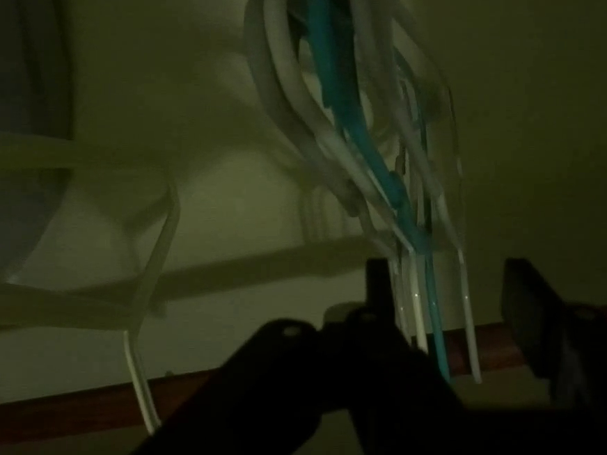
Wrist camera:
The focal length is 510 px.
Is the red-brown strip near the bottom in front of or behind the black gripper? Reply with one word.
Behind
please estimate depth for the dark red-brown bar at (71,414)
16.3 inches
Estimate how far from the lens the spot at (524,364) is.
13.6 inches
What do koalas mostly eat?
Koalas mostly eat eucalyptus leaves.
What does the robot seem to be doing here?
Reaching toward hanging cables or tubes
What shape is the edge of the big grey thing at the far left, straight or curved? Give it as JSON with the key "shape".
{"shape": "curved"}
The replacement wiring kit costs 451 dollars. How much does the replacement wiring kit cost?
451 dollars
